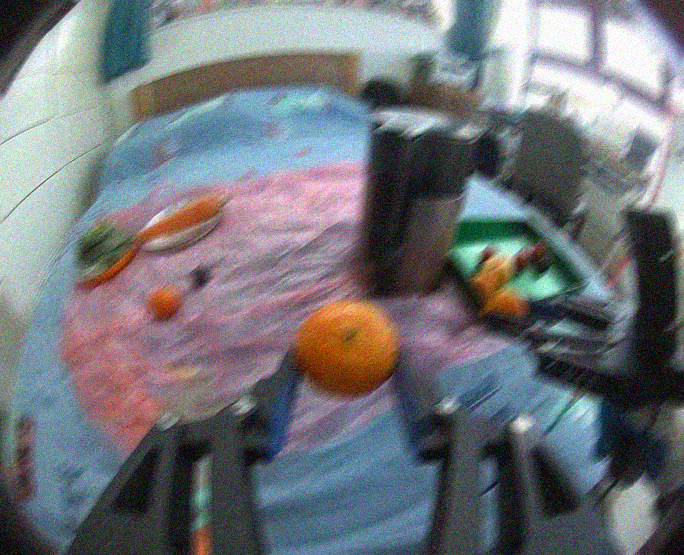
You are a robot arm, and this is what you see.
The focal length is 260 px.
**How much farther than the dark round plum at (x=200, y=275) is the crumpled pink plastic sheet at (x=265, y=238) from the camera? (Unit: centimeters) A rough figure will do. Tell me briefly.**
6 centimetres more distance.

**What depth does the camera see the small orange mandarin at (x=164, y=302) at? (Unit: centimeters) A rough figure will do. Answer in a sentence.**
The camera is 31 centimetres from the small orange mandarin at (x=164, y=302).

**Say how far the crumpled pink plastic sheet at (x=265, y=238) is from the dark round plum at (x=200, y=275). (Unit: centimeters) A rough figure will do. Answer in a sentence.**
It comes to 13 centimetres.

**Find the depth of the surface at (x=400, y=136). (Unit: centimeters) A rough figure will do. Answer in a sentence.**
It's roughly 18 centimetres from the lens.

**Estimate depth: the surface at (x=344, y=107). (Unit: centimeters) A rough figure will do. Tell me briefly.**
Close to 120 centimetres.

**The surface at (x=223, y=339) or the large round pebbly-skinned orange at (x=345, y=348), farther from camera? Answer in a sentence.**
My answer is the surface at (x=223, y=339).

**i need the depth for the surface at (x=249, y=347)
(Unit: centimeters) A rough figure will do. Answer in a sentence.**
It's about 30 centimetres away.

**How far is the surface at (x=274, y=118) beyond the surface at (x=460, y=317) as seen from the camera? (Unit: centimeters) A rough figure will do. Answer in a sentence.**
It's 68 centimetres farther away.

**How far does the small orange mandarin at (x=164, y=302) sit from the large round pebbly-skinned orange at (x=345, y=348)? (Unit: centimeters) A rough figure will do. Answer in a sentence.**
It comes to 33 centimetres.

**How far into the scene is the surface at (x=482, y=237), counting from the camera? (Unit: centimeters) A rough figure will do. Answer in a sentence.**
It's roughly 47 centimetres from the lens.

